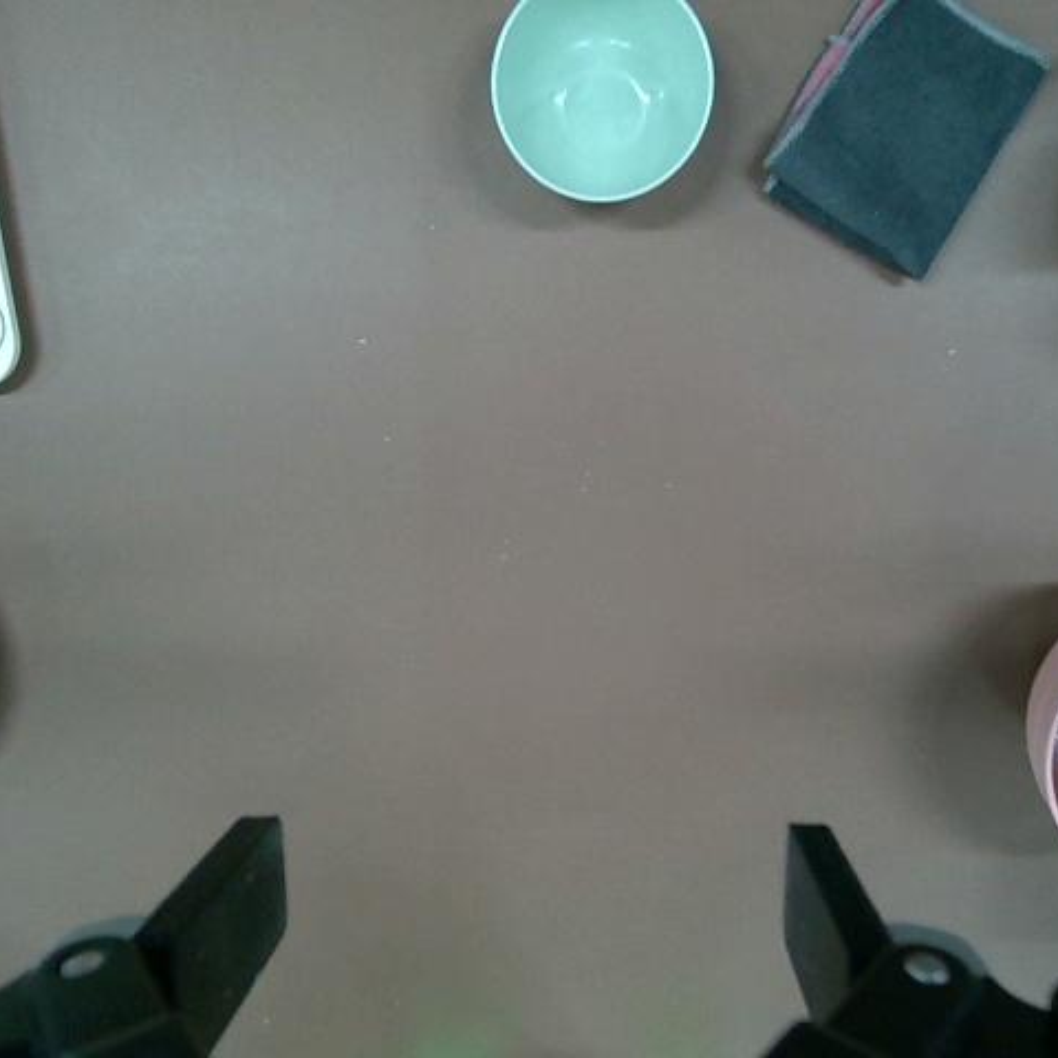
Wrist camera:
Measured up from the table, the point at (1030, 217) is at 0 millimetres.
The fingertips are 396 millimetres off the table.
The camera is 545 millimetres above the table.
